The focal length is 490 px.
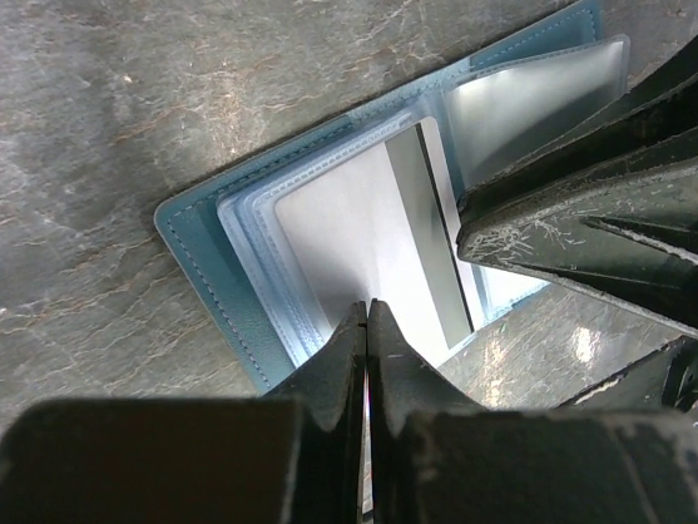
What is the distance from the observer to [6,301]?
4.57 inches

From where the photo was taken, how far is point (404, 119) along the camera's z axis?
5.50 inches

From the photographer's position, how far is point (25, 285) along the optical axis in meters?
0.117

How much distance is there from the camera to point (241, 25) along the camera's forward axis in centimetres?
11.7

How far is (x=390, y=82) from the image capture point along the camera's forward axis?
0.141 metres

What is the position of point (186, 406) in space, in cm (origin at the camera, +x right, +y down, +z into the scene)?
(-1.2, 1.0, 3.6)

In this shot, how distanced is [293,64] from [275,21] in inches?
0.43

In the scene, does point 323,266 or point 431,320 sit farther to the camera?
point 431,320

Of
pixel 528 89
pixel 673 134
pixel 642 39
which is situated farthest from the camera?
pixel 642 39

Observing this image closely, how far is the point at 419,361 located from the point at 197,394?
81mm

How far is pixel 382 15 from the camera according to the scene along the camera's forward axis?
13.2 centimetres

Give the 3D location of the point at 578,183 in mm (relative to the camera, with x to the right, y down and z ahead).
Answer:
(62, -21, 130)

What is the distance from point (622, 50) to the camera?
170 mm

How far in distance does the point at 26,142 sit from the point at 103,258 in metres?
0.031

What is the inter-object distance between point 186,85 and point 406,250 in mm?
78

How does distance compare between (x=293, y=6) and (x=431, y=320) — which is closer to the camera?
(x=293, y=6)

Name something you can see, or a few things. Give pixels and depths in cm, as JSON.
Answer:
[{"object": "credit card", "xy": [367, 233], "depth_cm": 14.5}]

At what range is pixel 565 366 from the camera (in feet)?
0.813
